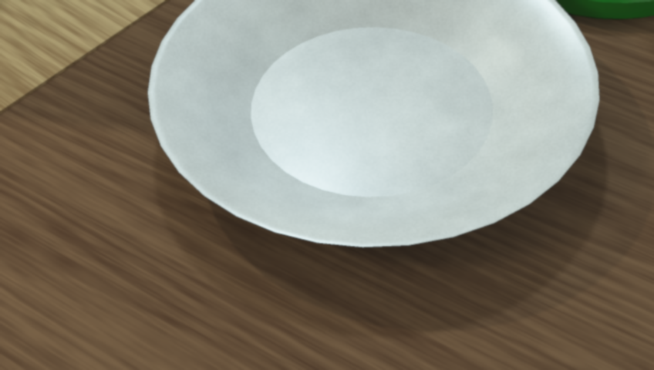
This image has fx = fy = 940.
estimated depth of the spot at (420, 120) = 35.0 centimeters
lens-to-plate at (373, 112) distance = 35.3 centimeters
camera-to-spot at (493, 143) distance = 33.8 centimeters
the spot at (322, 207) depth (from camera) = 31.6 centimeters
